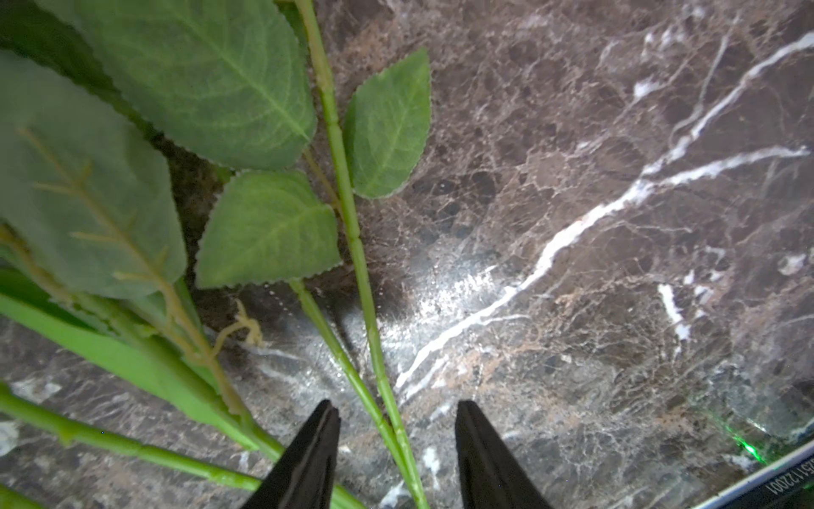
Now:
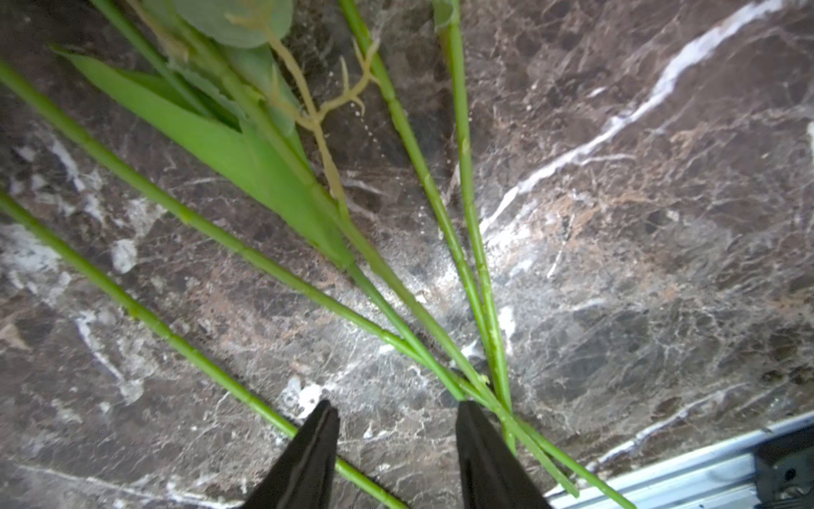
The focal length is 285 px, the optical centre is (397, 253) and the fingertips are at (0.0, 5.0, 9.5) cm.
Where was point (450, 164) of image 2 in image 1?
[365, 330]
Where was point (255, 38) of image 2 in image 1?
[145, 289]
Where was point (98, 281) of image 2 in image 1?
out of view
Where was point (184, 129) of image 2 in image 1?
[71, 339]
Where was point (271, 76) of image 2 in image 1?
[165, 311]
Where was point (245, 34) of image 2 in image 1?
[135, 286]
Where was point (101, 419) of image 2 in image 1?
out of view
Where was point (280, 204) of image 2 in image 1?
[181, 404]
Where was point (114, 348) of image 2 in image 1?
out of view
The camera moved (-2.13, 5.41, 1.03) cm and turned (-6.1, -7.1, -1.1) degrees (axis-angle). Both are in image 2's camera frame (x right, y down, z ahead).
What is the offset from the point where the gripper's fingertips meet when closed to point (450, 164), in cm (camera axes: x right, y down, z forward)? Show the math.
Match in image 1: (365, 330)
Lens distortion: small, but non-square pixels can throw off triangulation
Depth by eye ≈ 12.1 cm
Right of the camera ≈ 2.3 cm
Down from the camera ≈ -3.6 cm
Offset = (right, down, depth) - fingertips = (2.3, -3.6, 12.1) - (0.0, 5.0, 9.5) = (2.3, -8.6, 2.6) cm
Between the fingers? no
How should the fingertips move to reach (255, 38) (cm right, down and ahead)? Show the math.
Match in image 1: (145, 289)
Lens distortion: small
Corrected for the turn = (145, 289) rotated by (6.1, 7.1, 1.1) degrees = (203, 253)
Parallax in y = 253 - 38 = 215 px
Pixels from centre = 253 - 253 = 0 px
Depth = (focal length × move down - pixels from centre × move ahead) / parallax = (285 × 5.41 - 0 × 1.03) / 215 = (1541.85 - 0) / 215 = 1541.85 / 215 = 7.2 cm
Right of the camera ≈ -3.6 cm
Down from the camera ≈ -5.1 cm
Offset = (right, down, depth) - fingertips = (-3.6, -5.1, 7.2) - (0.0, 5.0, 9.5) = (-3.6, -10.1, -2.3) cm
Between the fingers? no
